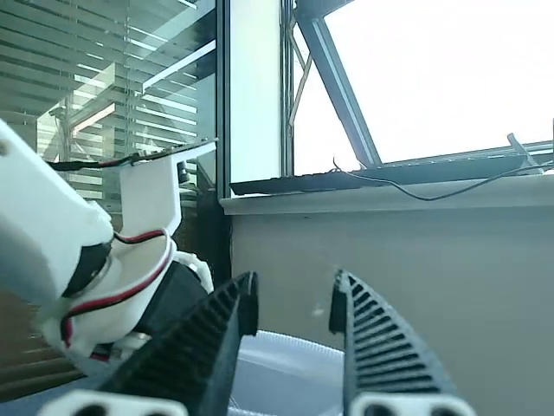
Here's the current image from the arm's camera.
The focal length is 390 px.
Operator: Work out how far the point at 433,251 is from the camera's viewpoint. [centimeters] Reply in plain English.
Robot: In this image, the depth of the point at 433,251 is roughly 45.2 centimeters.
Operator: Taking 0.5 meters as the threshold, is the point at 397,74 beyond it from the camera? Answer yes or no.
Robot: yes
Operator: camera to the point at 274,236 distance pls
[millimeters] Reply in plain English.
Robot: The point at 274,236 appears at a camera distance of 639 millimeters.
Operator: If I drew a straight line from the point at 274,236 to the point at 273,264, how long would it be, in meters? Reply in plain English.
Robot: The direct distance between the point at 274,236 and the point at 273,264 works out to 0.049 meters.
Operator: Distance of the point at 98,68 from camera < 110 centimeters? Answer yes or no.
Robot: yes
